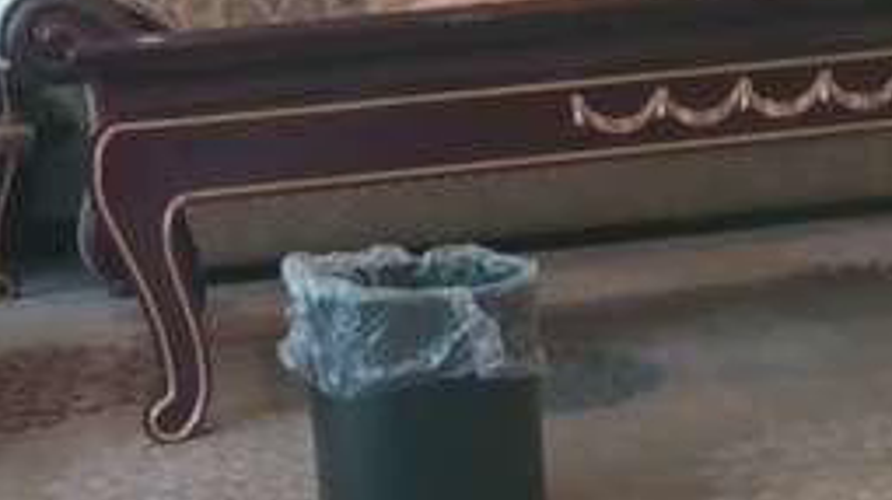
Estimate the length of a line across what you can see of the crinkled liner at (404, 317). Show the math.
Real size ≈ 21.8 cm
Edge pixels: (288, 330), (532, 303)
Size in the image = sqrt((532 - 288)^2 + (330 - 303)^2) = 245 px
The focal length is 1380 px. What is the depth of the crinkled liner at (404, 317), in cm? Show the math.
Depth = focal length * real size / size in the image = 1380 * 21.8 / 245 = 122.8 cm
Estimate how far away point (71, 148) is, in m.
3.40
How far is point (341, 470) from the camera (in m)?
1.25
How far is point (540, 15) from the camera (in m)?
1.67
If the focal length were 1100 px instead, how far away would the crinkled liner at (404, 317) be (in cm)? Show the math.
Depth = focal length * real size / size in the image = 1100 * 21.8 / 245 = 97.9 cm
